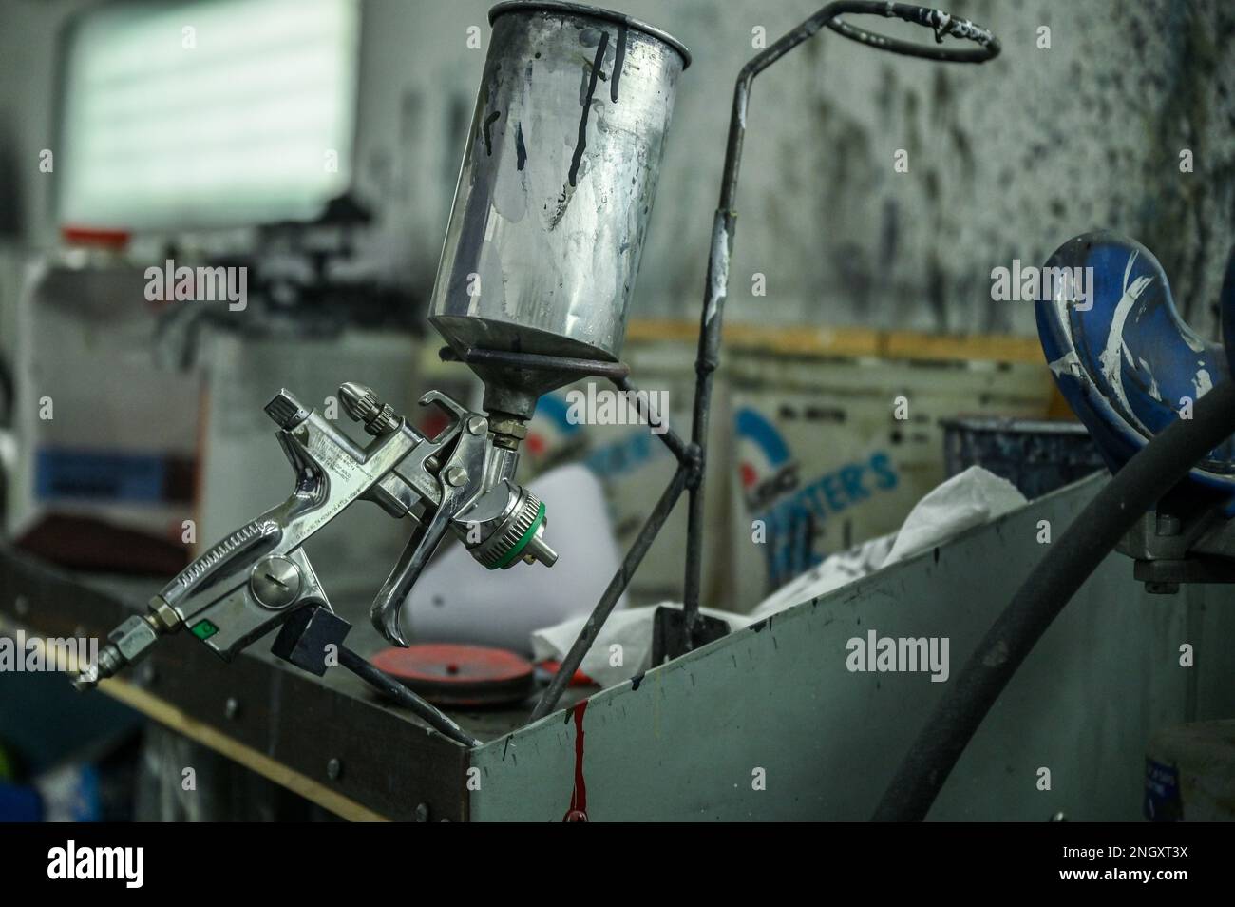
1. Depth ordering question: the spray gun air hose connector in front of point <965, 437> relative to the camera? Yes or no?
Yes.
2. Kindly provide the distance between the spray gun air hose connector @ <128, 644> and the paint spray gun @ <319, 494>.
9.3 cm.
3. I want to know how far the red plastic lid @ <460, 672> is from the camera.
89.5 cm.
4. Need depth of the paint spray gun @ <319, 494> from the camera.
71.4 cm.
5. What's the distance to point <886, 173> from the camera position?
122.4 cm.
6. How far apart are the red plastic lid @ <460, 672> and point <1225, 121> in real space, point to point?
54.0 cm.
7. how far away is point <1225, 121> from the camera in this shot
102.8 cm.
